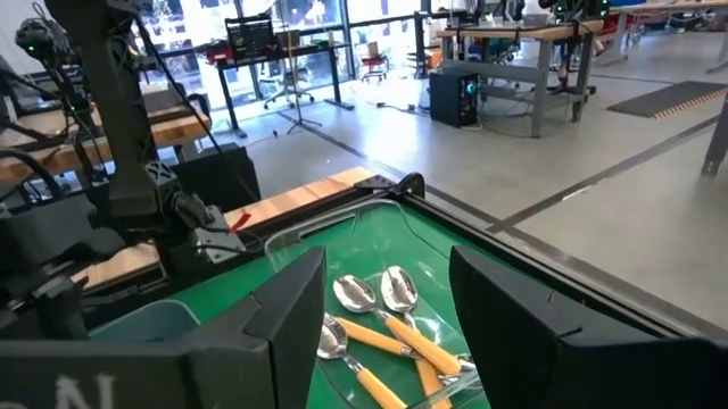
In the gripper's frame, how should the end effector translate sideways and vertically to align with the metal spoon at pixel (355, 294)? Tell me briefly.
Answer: It's 1.8 cm to the left and 20.8 cm down.
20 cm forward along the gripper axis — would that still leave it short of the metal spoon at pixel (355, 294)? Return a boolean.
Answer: true
